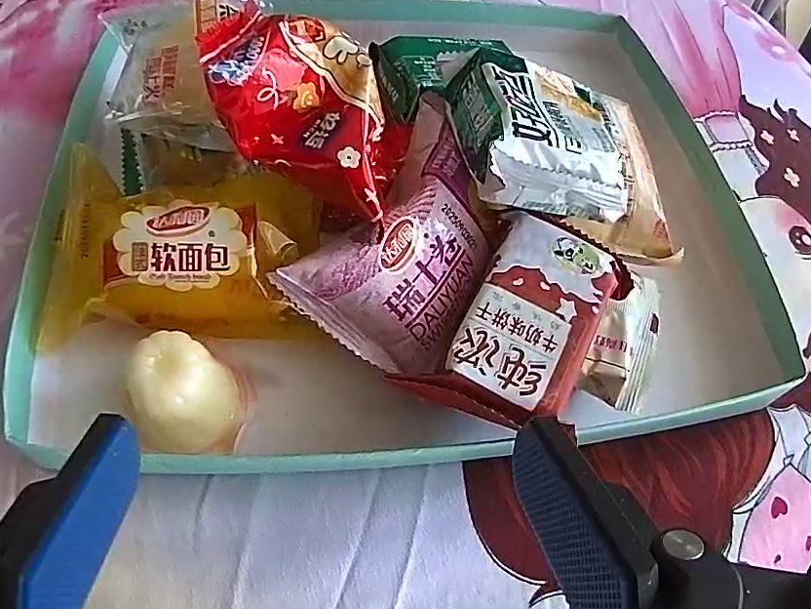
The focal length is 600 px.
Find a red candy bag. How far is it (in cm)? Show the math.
Pixel: (296, 98)
Edges: (266, 167), (340, 31)
Apparent span = √((340 − 266)² + (167 − 31)²) = 155 px
True span ≈ 4.8 cm
Depth = focal length × true span ÷ apparent span = 600 × 4.8 ÷ 155 = 18.6 cm
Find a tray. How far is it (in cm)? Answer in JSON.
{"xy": [729, 353], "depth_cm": 20.3}
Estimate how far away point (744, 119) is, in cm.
29.0
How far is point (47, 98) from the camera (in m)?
0.297
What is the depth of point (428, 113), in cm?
22.2
